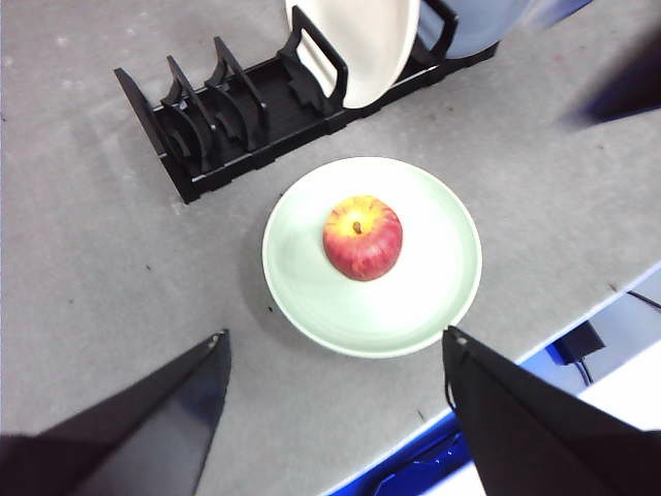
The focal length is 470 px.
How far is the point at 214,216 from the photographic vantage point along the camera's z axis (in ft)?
1.546

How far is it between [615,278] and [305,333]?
297 mm

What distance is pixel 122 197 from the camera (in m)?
0.479

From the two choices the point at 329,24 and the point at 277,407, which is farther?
the point at 329,24

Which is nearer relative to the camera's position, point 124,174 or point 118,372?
point 118,372

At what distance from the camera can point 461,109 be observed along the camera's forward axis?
530 millimetres

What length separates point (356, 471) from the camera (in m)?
0.377

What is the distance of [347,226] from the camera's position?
394 mm

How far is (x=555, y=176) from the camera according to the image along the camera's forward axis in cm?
49.4

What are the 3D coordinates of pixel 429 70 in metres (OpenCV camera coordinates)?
(0.101, -0.198, 0.523)

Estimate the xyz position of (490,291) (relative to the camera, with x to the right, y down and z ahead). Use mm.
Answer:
(142, 41, 440)

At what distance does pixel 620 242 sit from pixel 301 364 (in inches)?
13.01

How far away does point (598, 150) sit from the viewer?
19.97 inches

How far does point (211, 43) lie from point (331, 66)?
6.67 inches

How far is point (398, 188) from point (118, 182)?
0.942 feet

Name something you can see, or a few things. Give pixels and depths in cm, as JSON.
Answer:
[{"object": "apple", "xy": [362, 238], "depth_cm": 38.9}, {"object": "green plate", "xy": [413, 300], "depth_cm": 42.7}]

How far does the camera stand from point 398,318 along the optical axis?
42.0 centimetres

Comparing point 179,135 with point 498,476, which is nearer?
point 498,476
